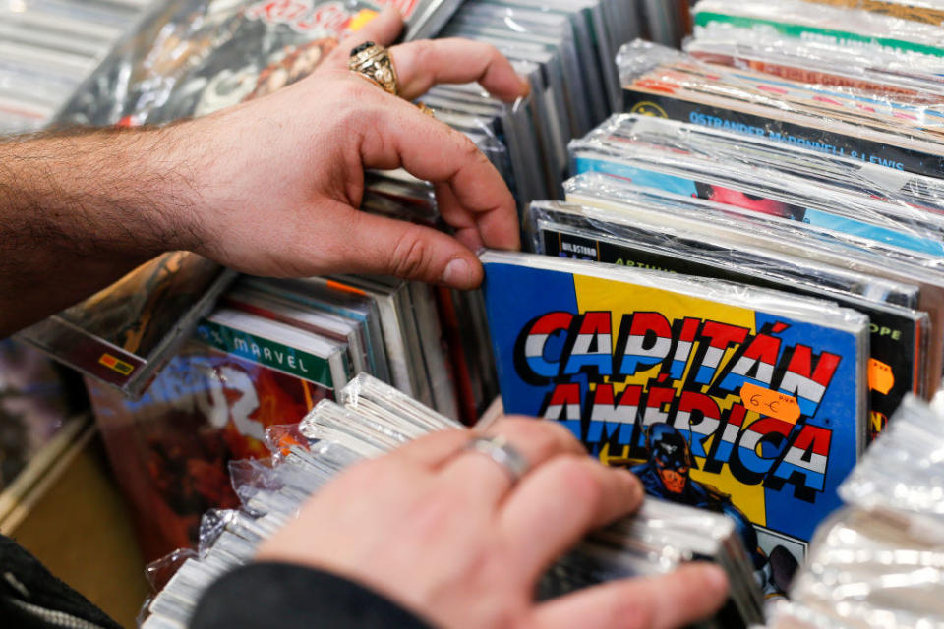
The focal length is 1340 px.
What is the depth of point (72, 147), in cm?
65.7
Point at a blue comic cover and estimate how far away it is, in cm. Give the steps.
Pixel: (690, 387)
Edges: (487, 290), (853, 464)
Span in pixels = √((853 - 487)² + (464 - 290)²) = 405 px
Actual span ≈ 17.1 cm
Distance = focal length · actual span / span in pixels = 1340 · 17.1 / 405 = 56.6 cm
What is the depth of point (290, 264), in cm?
61.5
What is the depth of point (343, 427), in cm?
52.3
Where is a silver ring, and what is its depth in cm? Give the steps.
Pixel: (501, 455)
Edges: (472, 437), (526, 472)
Span in pixels = √((526 - 472)² + (472 - 437)²) = 64 px
Actual span ≈ 2.1 cm
Distance = focal length · actual span / span in pixels = 1340 · 2.1 / 64 = 44.0 cm
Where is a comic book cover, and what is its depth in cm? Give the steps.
Pixel: (752, 271)
Edges: (534, 206), (923, 360)
Span in pixels = √((923 - 534)² + (360 - 206)²) = 418 px
Actual span ≈ 17.1 cm
Distance = focal length · actual span / span in pixels = 1340 · 17.1 / 418 = 54.8 cm
